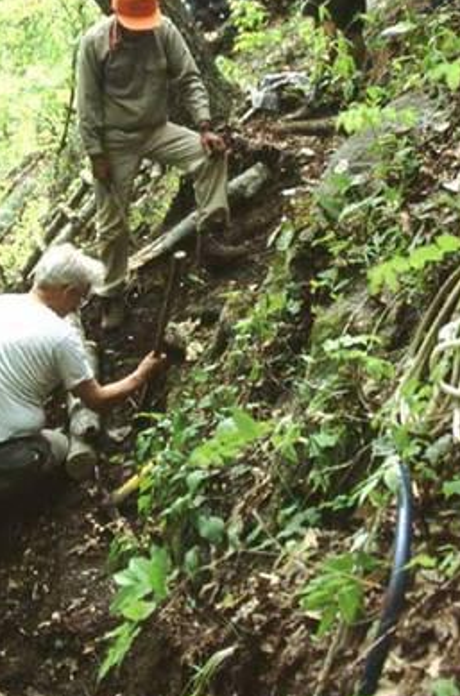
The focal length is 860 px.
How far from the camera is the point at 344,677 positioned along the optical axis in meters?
2.68

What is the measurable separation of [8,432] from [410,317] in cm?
257

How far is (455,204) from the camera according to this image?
4160 mm

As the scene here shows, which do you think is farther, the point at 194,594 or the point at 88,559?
the point at 88,559

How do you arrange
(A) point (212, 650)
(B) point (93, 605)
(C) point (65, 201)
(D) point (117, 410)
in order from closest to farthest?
(A) point (212, 650) < (B) point (93, 605) < (D) point (117, 410) < (C) point (65, 201)

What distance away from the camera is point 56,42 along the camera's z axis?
9.88m

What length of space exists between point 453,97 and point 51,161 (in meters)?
6.70

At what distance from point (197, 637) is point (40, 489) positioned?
216cm

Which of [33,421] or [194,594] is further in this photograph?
[33,421]

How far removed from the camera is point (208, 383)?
5.16 m

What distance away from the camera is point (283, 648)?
10.1ft

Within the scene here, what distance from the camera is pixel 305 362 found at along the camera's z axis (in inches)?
178

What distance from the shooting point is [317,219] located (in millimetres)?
5180

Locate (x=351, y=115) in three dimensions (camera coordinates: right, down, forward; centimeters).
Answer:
(66, -126, 458)

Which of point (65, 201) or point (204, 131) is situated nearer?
point (204, 131)

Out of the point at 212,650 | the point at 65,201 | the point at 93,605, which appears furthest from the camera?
the point at 65,201

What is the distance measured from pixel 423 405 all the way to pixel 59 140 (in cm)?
751

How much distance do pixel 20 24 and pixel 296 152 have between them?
499cm

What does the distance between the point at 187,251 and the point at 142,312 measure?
59 centimetres

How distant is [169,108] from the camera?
6.94 meters

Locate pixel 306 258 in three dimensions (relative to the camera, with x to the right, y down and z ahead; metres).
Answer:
(0.46, -0.53, 5.08)

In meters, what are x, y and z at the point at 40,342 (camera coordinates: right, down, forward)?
(-1.10, -0.03, 4.95)

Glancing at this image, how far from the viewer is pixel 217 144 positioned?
6.18 m
